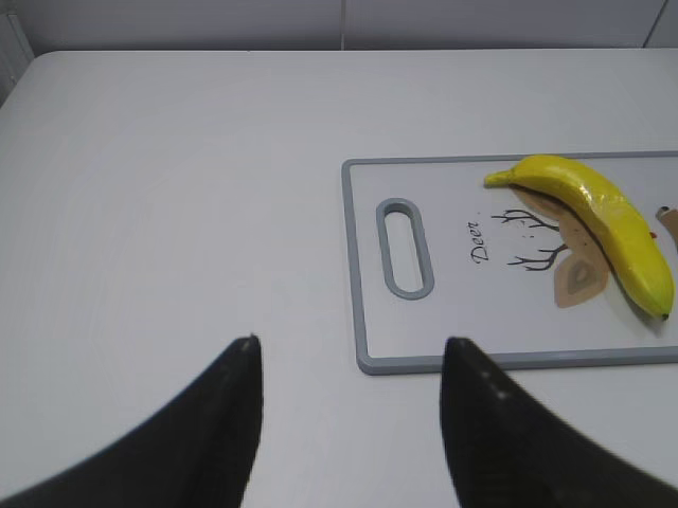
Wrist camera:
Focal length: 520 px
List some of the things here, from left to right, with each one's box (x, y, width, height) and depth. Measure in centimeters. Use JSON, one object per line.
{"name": "white cutting board", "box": [343, 153, 335, 221], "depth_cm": 42.0}
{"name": "yellow banana", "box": [484, 155, 190, 165], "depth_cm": 41.9}

